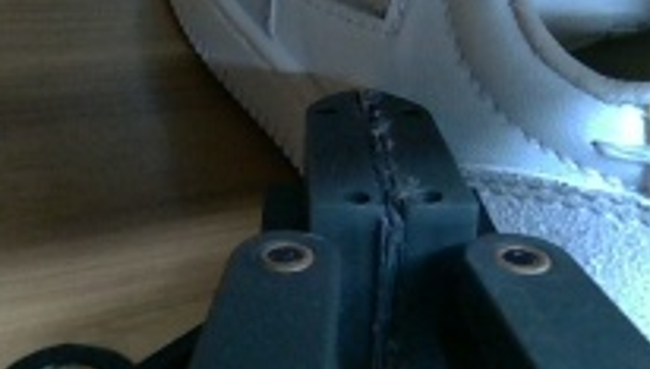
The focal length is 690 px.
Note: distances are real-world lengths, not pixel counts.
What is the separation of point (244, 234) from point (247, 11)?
1.62 inches

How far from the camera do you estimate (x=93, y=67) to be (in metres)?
0.14

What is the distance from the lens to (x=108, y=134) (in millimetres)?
130

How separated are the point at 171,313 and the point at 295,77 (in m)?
0.04

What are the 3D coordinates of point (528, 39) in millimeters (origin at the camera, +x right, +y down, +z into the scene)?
(32, -23, 107)

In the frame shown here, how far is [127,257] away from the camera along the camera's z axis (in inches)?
4.55

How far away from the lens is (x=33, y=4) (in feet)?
0.47

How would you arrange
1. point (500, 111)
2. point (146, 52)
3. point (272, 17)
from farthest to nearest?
point (146, 52) → point (272, 17) → point (500, 111)

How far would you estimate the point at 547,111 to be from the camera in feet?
0.33

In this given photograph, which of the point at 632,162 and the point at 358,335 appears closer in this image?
the point at 358,335

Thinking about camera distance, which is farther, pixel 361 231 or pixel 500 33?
pixel 500 33

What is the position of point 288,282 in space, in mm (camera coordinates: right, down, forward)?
(-3, 9, 65)

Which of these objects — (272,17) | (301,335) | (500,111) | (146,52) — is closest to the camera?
(301,335)

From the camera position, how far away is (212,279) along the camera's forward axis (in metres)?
0.12

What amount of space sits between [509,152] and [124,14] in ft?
0.31

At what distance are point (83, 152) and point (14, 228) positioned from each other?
0.02m

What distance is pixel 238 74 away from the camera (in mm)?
138

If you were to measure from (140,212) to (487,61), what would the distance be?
65mm

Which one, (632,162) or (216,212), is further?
(216,212)

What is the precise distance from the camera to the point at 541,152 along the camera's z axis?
0.10 metres

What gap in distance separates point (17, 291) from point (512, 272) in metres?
0.08

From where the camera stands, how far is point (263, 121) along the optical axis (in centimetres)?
13.7

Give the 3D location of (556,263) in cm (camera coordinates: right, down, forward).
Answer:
(2.3, 0.8, 7.0)
